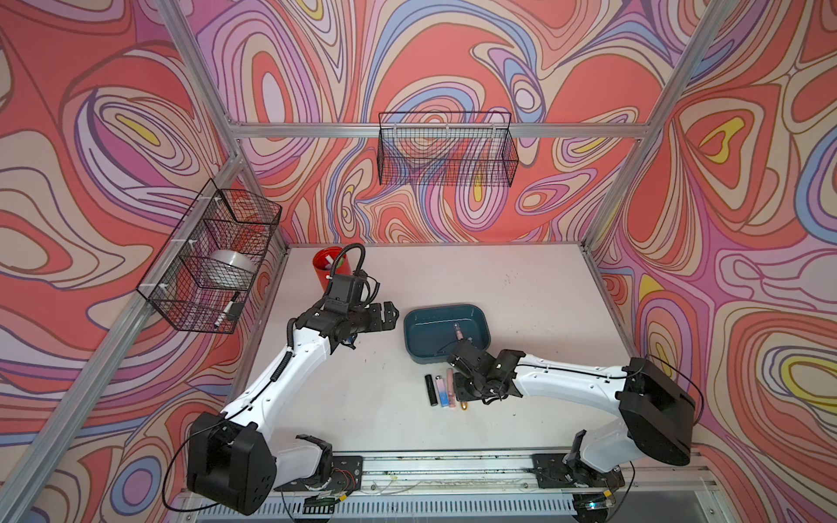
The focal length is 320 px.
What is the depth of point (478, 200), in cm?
112.9
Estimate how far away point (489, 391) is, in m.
0.624
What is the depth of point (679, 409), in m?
0.464
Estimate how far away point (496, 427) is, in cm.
82.2
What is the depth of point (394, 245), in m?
1.261
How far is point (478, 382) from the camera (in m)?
0.684
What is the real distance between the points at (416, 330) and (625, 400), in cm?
61.4
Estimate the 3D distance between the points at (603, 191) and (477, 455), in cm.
92.8
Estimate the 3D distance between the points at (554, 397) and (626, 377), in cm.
12.1
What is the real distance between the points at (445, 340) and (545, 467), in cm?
39.8
